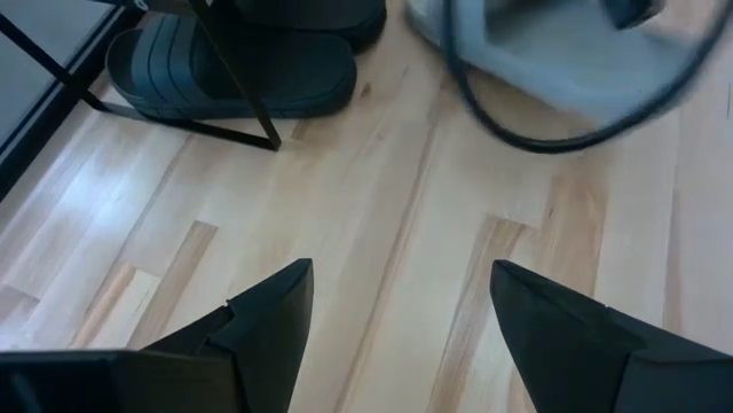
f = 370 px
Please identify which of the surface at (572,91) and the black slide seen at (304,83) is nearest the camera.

The surface at (572,91)

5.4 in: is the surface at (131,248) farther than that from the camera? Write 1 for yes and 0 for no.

1

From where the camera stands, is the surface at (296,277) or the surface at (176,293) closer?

The surface at (296,277)

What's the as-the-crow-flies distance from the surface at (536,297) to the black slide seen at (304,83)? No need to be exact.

About 11 in

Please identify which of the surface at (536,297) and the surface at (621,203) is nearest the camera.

The surface at (536,297)

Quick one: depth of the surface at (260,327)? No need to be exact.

About 3 in

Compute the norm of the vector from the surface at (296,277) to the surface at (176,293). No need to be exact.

About 9 in

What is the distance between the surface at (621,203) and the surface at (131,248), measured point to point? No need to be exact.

About 15 in

